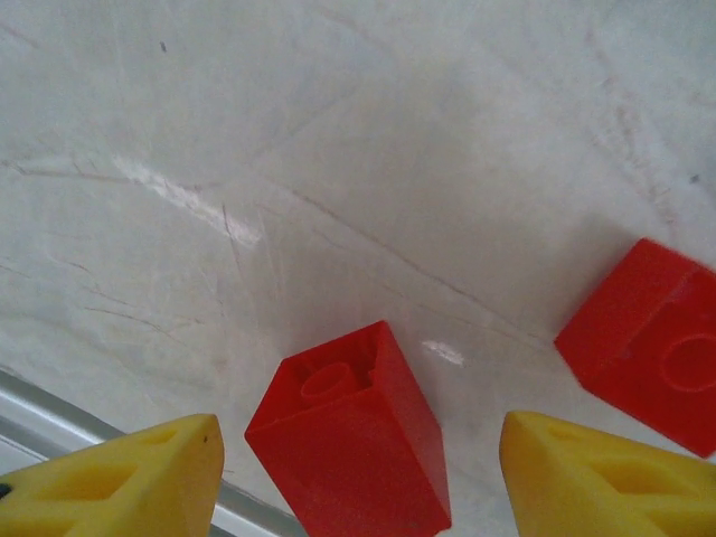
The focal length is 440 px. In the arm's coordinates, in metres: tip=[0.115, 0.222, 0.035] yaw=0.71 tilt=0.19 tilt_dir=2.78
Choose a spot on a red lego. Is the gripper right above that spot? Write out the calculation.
Red lego: pixel (352, 430)
Spot straight below the gripper: (359, 435)
Gap right in the image ~ -0.001 m
Gap up in the image ~ 0.003 m
Image right, in the arm's axes = (cos(yaw), sin(yaw)) = (cos(0.71), sin(0.71)) = (0.758, 0.652)
Image up, in the arm's axes = (-sin(yaw), cos(yaw)) = (-0.652, 0.758)
Move = gap right * image right + gap up * image up = -0.001 * (0.758, 0.652) + 0.003 * (-0.652, 0.758) = (-0.003, 0.002) m
New position = tip + move = (0.115, 0.222) + (-0.003, 0.002) = (0.112, 0.224) m
Distance to move = sqrt((-0.003)**2 + 0.002**2) = 0.004 m
Lined up (within 0.02 m)? 0.004 < 0.02, so yes
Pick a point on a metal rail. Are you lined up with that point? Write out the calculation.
Metal rail: pixel (45, 415)
Spot straight below the gripper: (359, 435)
Gap right in the image ~ -0.102 m
Gap up in the image ~ -0.020 m (as if seen from straight overhead; perspective puts the point's pixel above the landing spot)
Image right, in the arm's axes = (cos(yaw), sin(yaw)) = (cos(0.71), sin(0.71)) = (0.758, 0.652)
Image up, in the arm's axes = (-sin(yaw), cos(yaw)) = (-0.652, 0.758)
Move = gap right * image right + gap up * image up = -0.102 * (0.758, 0.652) + (-0.020) * (-0.652, 0.758) = (-0.064, -0.082) m
New position = tip + move = (0.115, 0.222) + (-0.064, -0.082) = (0.051, 0.140) m
Distance to move = sqrt((-0.064)**2 + (-0.082)**2) = 0.104 m
Lined up (within 0.02 m)? 0.104 >= 0.02, so no
